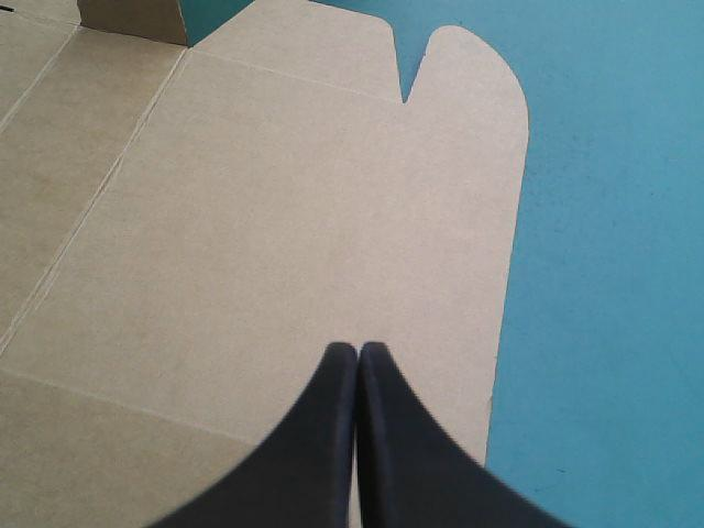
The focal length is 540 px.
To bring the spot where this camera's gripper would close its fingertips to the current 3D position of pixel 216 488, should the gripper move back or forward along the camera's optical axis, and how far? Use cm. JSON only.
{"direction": "back", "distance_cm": 5.6}

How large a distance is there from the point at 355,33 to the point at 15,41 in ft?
0.90

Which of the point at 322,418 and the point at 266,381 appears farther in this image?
the point at 266,381

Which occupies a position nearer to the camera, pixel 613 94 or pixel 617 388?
pixel 617 388

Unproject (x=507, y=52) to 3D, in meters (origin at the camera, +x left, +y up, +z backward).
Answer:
(-0.136, 0.162, -0.475)

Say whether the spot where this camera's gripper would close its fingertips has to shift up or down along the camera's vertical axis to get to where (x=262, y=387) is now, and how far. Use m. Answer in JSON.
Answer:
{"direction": "down", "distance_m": 0.054}

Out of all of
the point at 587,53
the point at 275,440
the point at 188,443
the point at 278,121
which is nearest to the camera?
the point at 275,440

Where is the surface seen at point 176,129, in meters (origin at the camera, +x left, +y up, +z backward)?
(0.129, 0.081, -0.405)

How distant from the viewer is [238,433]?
0.30 meters

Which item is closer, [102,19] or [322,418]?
[322,418]

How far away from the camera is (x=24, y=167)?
37.8cm

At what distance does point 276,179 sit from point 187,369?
14.5cm

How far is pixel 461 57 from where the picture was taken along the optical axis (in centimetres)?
46.7

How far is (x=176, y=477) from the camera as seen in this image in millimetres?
289

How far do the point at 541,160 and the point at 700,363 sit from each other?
0.568ft

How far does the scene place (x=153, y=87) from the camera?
1.390ft

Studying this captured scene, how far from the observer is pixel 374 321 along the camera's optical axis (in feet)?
1.12

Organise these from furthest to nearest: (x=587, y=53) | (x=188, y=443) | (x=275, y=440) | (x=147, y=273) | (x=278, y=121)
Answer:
(x=587, y=53) > (x=278, y=121) > (x=147, y=273) > (x=188, y=443) > (x=275, y=440)

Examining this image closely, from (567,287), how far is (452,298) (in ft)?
0.26

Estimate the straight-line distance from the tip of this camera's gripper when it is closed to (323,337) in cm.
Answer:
21.4

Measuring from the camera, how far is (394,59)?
45.9cm

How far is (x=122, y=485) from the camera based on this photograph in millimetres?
285

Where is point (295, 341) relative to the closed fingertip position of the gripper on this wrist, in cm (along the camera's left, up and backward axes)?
(3.5, -3.1, -20.9)

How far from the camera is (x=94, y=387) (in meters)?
0.31

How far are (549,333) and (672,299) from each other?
0.09 meters

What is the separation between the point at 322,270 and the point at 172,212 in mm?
110

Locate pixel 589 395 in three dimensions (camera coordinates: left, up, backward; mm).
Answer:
(-143, -94, -329)
